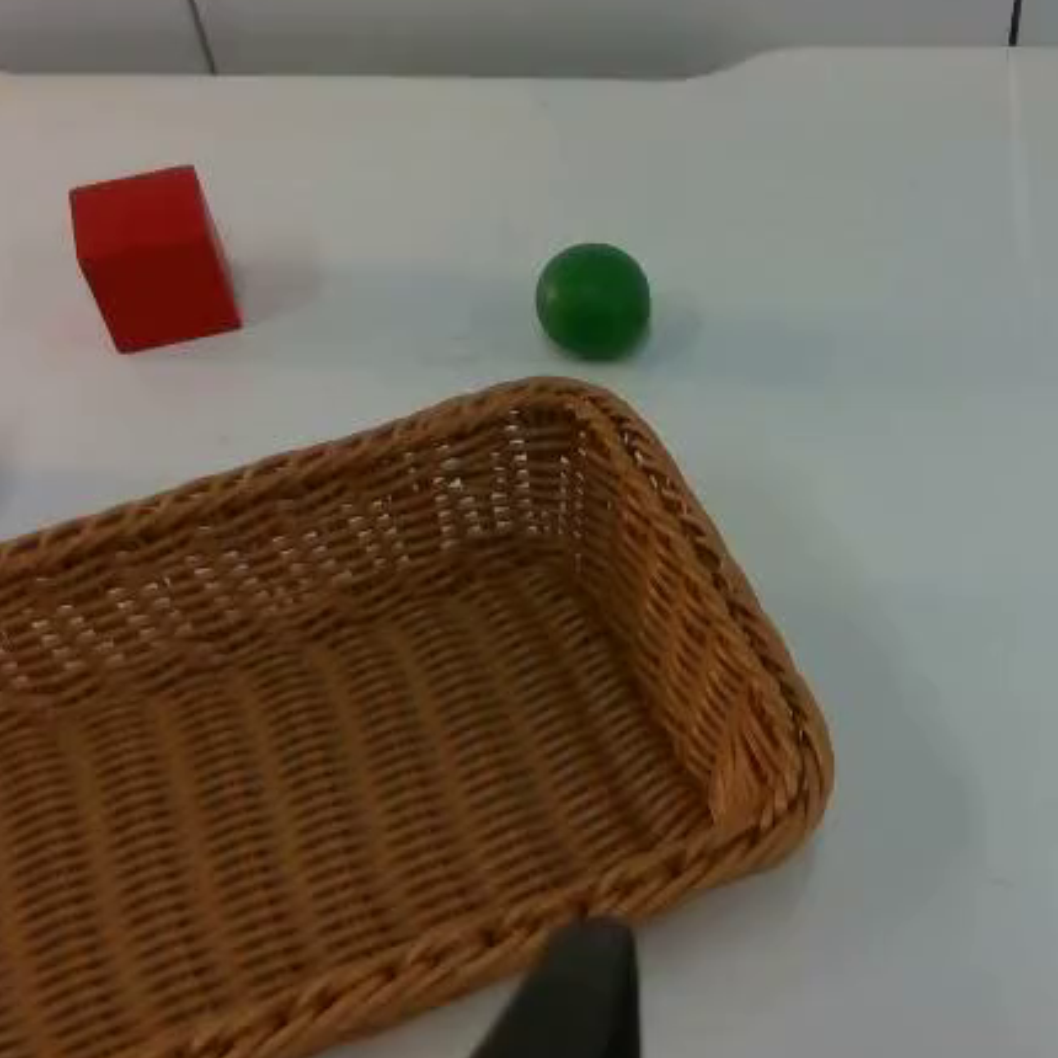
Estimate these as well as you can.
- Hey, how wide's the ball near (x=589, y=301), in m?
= 0.045
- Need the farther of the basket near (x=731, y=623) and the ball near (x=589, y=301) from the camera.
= ball
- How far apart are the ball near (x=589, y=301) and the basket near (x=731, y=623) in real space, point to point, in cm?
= 20.2
